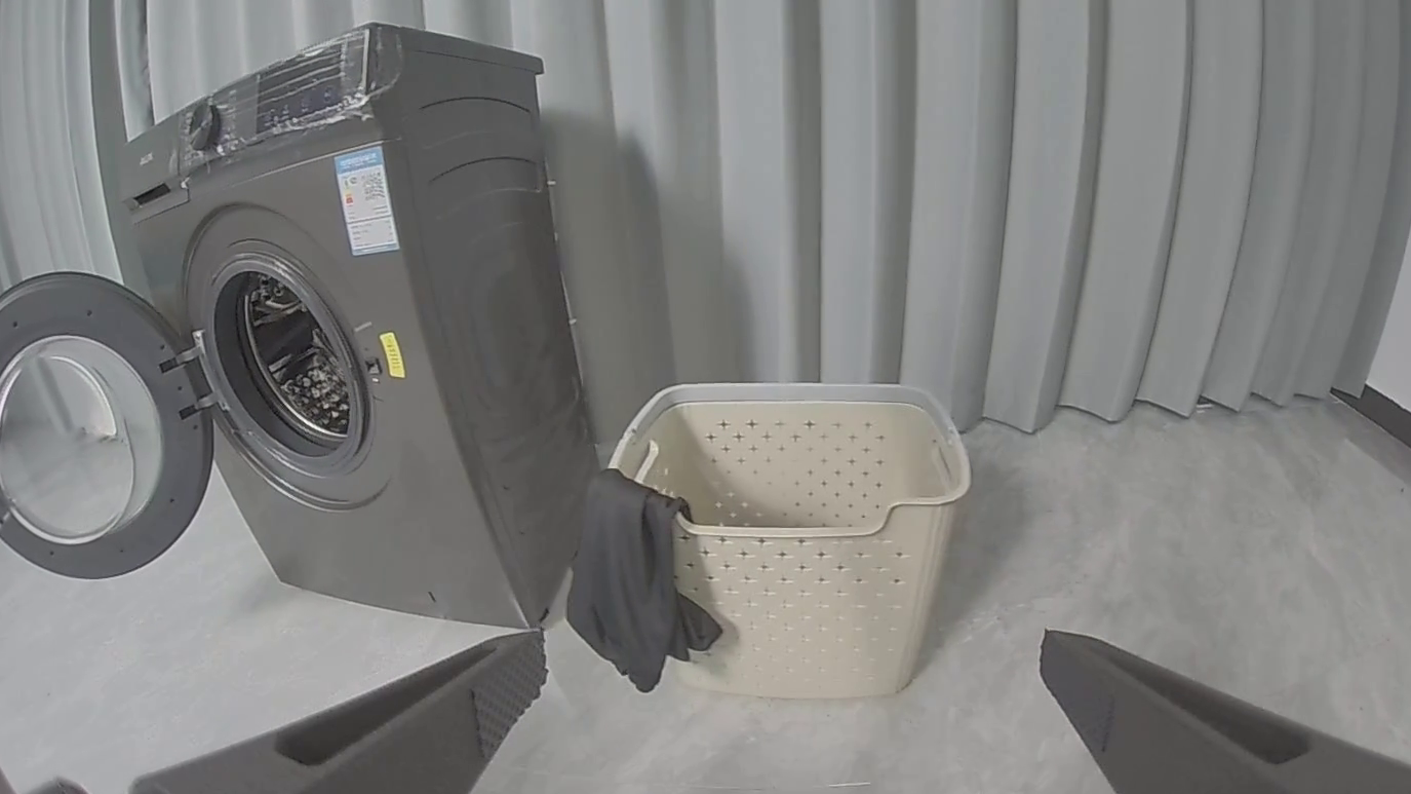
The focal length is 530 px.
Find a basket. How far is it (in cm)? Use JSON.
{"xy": [812, 534], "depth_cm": 51.9}
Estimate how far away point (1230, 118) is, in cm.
90.4
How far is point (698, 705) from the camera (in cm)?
64.2
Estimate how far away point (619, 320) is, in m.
1.147
